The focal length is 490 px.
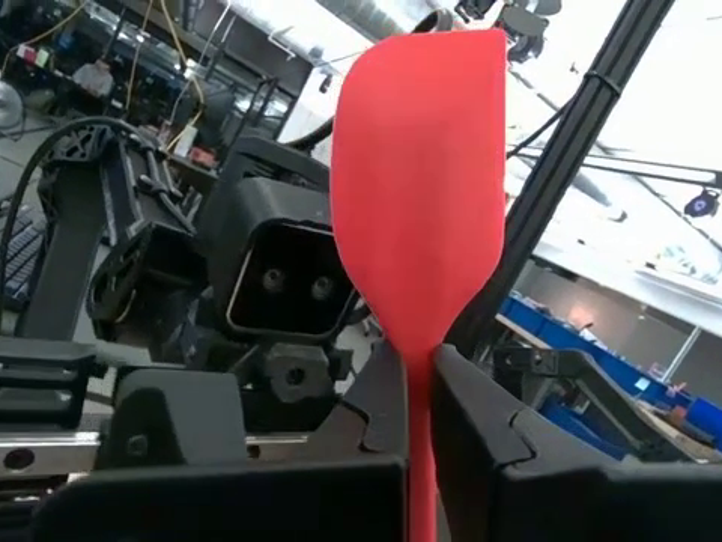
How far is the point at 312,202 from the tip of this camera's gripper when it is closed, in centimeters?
9.2

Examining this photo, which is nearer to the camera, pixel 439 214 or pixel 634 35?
pixel 439 214

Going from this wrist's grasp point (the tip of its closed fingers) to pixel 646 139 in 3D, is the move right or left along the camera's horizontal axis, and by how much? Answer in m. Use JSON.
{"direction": "right", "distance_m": 1.992}

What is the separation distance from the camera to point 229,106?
3.592 meters

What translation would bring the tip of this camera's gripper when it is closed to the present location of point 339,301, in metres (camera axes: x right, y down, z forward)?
(-0.021, -0.008, 0.079)

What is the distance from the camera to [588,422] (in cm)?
359.1

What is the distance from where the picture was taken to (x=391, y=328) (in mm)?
99

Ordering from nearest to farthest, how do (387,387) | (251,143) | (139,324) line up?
(387,387) < (251,143) < (139,324)

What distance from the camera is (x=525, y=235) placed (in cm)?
49.5

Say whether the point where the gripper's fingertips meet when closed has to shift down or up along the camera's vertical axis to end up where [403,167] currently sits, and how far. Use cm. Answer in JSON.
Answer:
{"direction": "up", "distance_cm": 4.0}

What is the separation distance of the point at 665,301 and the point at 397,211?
538.9 centimetres

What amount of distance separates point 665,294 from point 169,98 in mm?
5036

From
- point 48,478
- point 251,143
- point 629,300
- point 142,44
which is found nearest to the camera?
point 48,478

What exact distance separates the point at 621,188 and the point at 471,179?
211.90 inches

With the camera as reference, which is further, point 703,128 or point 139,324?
point 703,128

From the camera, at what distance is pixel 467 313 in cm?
50.7

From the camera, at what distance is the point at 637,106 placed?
11.223 ft

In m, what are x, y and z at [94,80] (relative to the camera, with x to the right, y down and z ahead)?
(-2.354, -1.679, 4.325)

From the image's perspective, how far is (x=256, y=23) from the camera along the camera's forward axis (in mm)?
4676

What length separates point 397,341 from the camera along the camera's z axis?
0.099 m

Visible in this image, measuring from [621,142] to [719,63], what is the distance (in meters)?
0.715

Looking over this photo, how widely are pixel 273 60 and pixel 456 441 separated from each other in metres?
5.231

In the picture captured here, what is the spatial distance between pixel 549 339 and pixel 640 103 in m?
1.838

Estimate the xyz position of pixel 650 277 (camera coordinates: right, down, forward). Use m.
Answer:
(2.875, 0.067, 4.743)

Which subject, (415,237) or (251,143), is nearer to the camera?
(415,237)

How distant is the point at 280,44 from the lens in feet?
15.732

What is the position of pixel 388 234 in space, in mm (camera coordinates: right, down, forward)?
(6, -7, 97)
